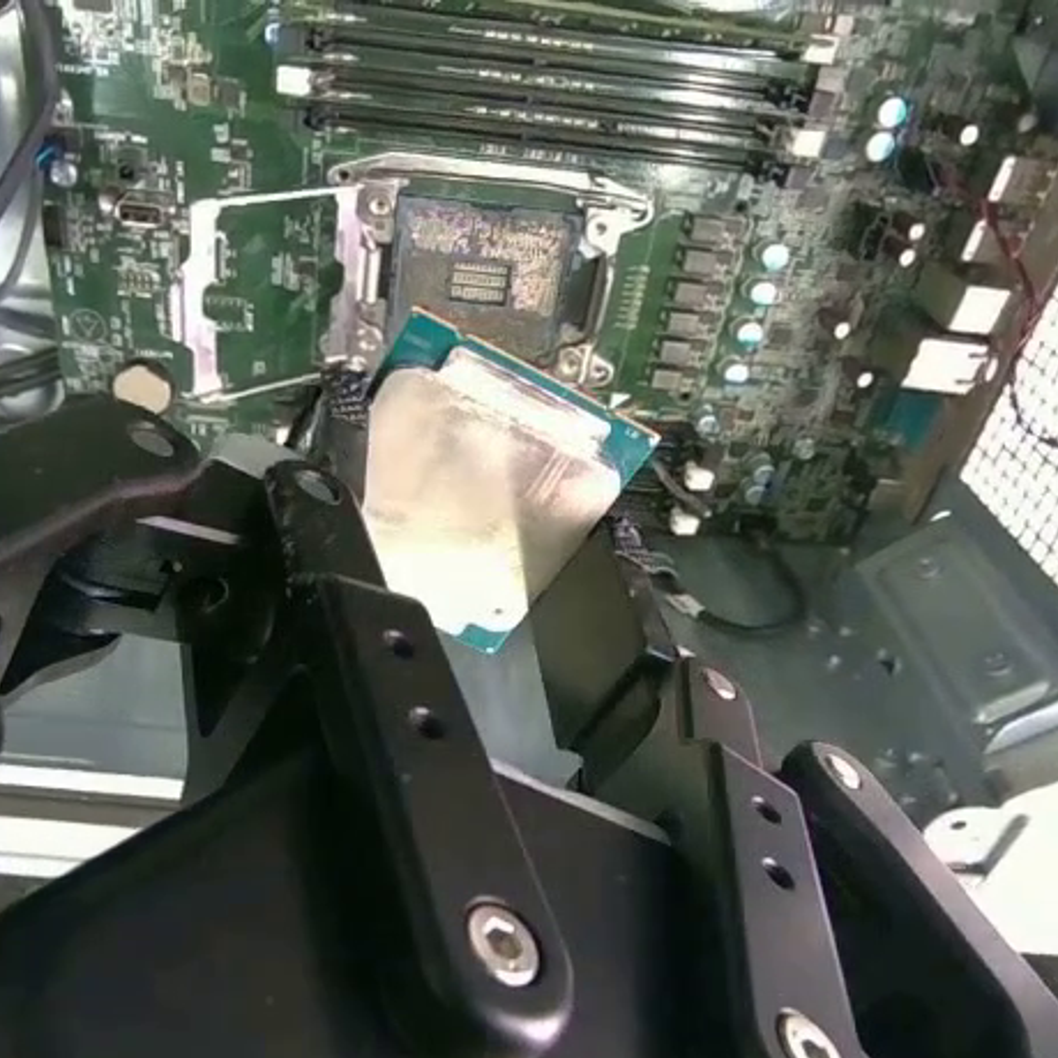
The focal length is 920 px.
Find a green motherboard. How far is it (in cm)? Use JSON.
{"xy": [685, 206], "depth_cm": 28.7}
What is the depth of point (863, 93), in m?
0.267
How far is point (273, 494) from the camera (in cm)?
11.1
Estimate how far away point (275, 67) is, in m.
0.260
